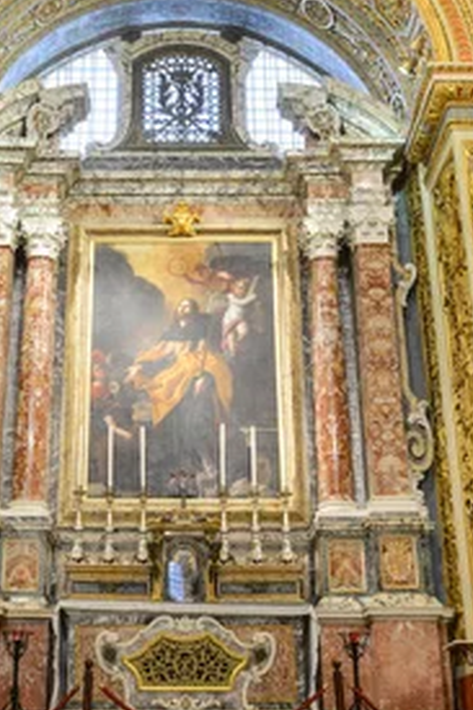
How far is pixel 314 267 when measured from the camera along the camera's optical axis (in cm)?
1160

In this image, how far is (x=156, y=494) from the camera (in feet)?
35.1

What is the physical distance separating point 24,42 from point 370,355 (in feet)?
19.1

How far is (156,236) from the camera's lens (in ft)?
39.1

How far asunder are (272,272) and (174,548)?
3.60m

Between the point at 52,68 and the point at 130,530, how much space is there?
6298mm

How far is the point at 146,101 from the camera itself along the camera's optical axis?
1301 cm

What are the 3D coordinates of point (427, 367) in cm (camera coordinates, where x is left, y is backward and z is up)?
(-201, -1097, -13)

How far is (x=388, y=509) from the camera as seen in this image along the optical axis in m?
10.3

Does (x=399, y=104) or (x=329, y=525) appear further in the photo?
(x=399, y=104)

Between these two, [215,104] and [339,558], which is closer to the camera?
[339,558]

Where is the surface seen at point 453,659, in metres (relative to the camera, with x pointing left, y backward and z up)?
(-1.99, -9.65, -2.82)

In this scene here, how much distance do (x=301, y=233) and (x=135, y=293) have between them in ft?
6.69

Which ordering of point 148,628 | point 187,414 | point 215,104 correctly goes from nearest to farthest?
1. point 148,628
2. point 187,414
3. point 215,104

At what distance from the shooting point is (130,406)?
11.1 metres

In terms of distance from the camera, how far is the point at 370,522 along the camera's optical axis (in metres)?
10.3

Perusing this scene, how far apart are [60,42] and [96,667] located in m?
7.86

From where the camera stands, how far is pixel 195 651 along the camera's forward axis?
30.8 feet

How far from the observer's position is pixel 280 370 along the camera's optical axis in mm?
11356

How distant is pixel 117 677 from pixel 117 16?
8.31 metres

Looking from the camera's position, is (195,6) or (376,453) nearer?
(376,453)

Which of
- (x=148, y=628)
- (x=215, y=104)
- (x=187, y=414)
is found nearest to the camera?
(x=148, y=628)

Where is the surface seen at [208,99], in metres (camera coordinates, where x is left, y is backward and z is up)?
(0.37, -13.08, 3.28)
